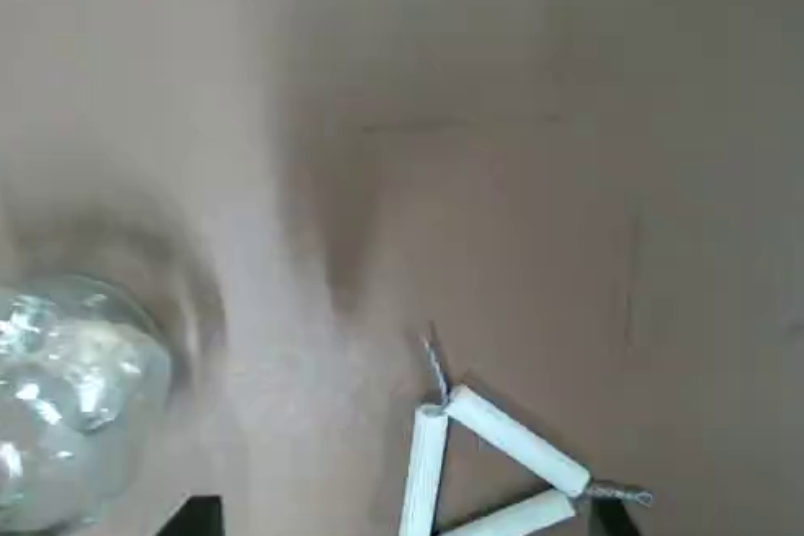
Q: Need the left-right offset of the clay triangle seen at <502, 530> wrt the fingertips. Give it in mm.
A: 28 mm right.
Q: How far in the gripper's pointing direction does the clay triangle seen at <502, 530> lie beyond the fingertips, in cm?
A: 6.7 cm.
